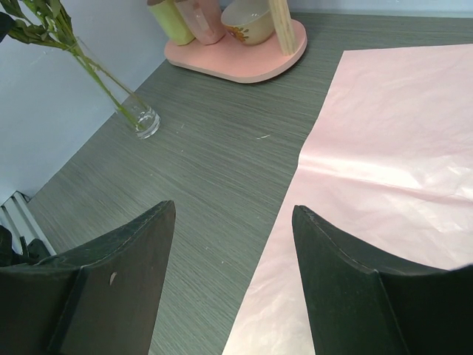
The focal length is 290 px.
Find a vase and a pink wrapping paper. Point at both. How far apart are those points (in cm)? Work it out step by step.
Vase: pixel (143, 120), depth ≈ 59.9 cm
Pink wrapping paper: pixel (385, 170), depth ≈ 36.7 cm
Difference across the image ≈ 39.9 cm
Depth difference = 59.9 - 36.7 = 23.2 cm
Straight-line distance = sqrt(difference across the image^2 + depth difference^2) = sqrt(39.9^2 + 23.2^2) = 46.2 cm
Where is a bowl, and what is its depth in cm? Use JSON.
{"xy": [247, 18], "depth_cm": 53.7}
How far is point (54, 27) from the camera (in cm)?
44.8
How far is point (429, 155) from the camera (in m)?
0.356
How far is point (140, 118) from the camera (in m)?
0.597
